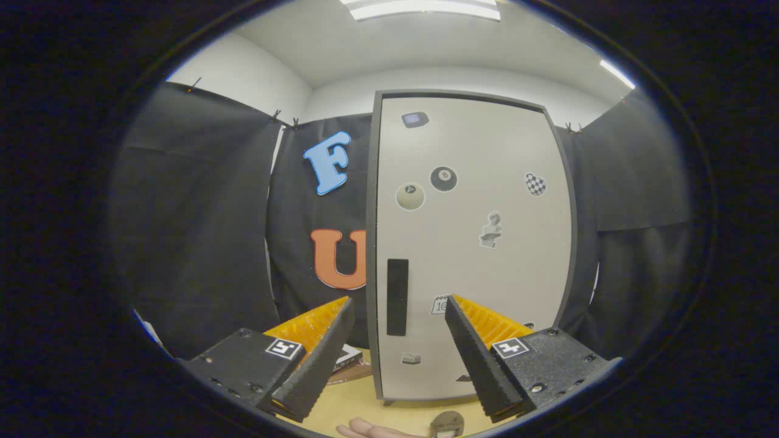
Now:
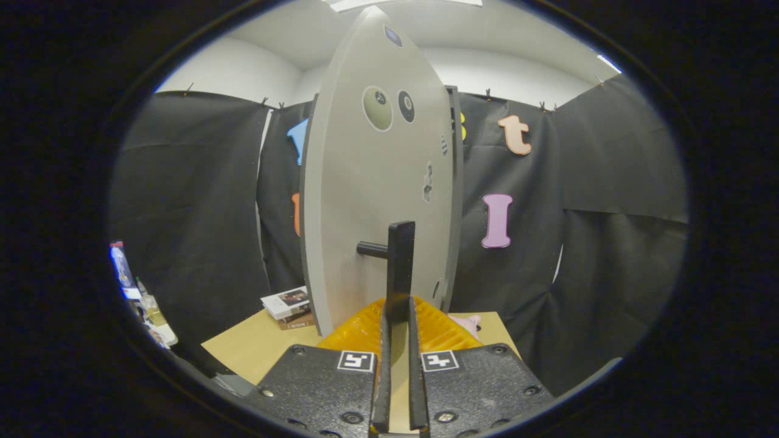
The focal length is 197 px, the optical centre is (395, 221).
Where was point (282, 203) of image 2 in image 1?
[297, 240]
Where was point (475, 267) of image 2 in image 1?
hidden
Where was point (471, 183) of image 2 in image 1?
hidden
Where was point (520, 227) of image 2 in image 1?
hidden
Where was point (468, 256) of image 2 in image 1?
hidden
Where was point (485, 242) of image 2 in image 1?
hidden
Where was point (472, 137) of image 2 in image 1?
hidden
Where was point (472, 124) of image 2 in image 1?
hidden
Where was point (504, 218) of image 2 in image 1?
hidden
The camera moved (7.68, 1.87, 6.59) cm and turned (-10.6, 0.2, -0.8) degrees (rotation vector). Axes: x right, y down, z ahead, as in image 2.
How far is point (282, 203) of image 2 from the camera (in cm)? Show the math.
In image 1: (297, 240)
Lens distortion: too large to triangulate
Depth by eye ≈ 101.2 cm
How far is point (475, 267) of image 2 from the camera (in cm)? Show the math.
In image 1: hidden, so can't triangulate
Depth by eye ≈ 92.7 cm
